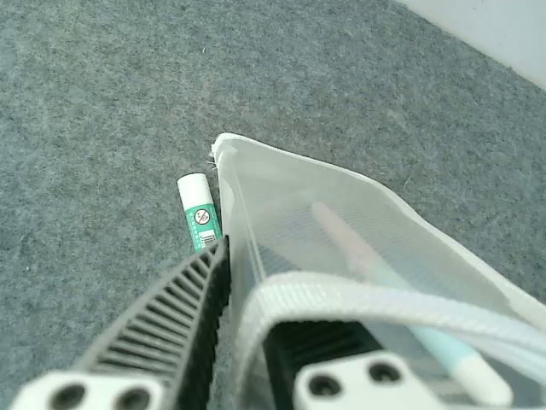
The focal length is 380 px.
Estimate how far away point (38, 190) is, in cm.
26.4
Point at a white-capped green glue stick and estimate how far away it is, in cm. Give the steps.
Position in the image: (194, 190)
Endpoints: (185, 215), (213, 207)
Size in pixels = √((213 − 185)² + (215 − 207)²) = 29 px
Actual size ≈ 2.1 cm
Distance = focal length × actual size ÷ size in pixels = 380 × 2.1 ÷ 29 = 27.5 cm
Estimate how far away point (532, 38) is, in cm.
42.2
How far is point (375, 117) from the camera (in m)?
0.368
